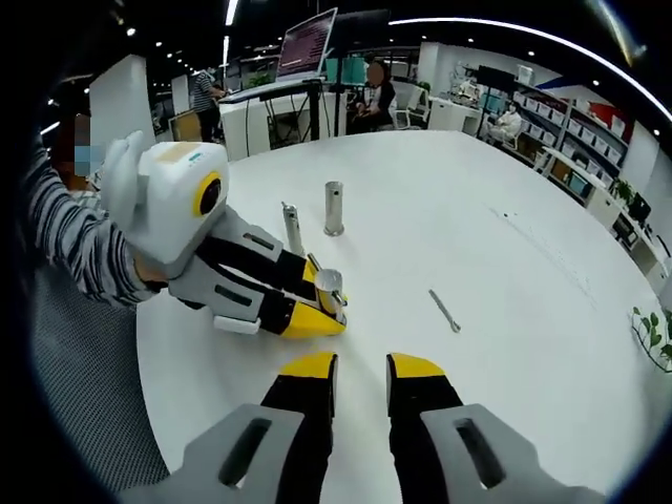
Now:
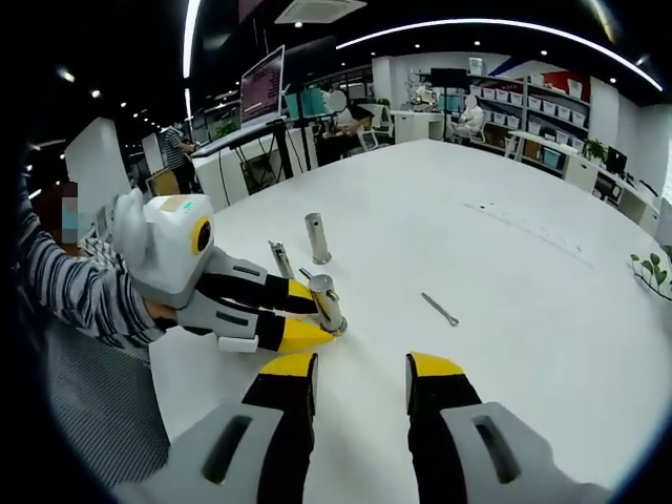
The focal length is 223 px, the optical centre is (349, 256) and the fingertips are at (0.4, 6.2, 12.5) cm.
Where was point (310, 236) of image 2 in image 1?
[327, 204]
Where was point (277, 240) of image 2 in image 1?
[291, 203]
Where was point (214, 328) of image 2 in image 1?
[211, 304]
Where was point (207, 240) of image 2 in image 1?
[215, 201]
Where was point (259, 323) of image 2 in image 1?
[264, 305]
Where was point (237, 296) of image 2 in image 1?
[244, 268]
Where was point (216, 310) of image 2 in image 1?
[216, 283]
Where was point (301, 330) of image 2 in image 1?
[312, 319]
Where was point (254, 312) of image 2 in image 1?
[260, 290]
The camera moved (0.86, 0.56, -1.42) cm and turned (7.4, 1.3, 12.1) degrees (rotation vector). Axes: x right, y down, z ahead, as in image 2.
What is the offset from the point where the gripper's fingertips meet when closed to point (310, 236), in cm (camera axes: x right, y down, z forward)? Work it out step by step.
Same point in image 1: (327, 204)
Lens distortion: small
With the camera's turn undone = (327, 204) rotated by (-7.4, -1.3, -12.1) degrees = (315, 239)
Parallax in x = 315 - 310 = 5 px, too small to triangulate
Estimated depth ≈ 26.8 cm
Right of the camera = (x - centre x) * depth / focal length = (310 - 349) * 26.8 / 223 = -4.7 cm
Down from the camera = (y - centre y) * depth / focal length = (236 - 256) * 26.8 / 223 = -2.4 cm
From the fingertips = (right, down, depth) - fingertips = (-4.7, -2.4, 26.8) - (0.4, 6.2, 12.5) = (-5.1, -8.6, 14.3) cm
Between the fingers? no
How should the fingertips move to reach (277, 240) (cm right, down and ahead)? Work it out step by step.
Same point in image 1: (291, 203)
Lens distortion: small
With the camera's turn undone = (291, 203) rotated by (-7.4, -1.3, -12.1) degrees = (280, 246)
Parallax in y = 246 - 240 = 6 px, too small to triangulate
Estimated depth ≈ 34.6 cm
Right of the camera ≈ -11.6 cm
Down from the camera ≈ -2.6 cm
From the fingertips = (right, down, depth) - fingertips = (-11.6, -2.6, 34.6) - (0.4, 6.2, 12.5) = (-12.0, -8.8, 22.1) cm
Between the fingers? no
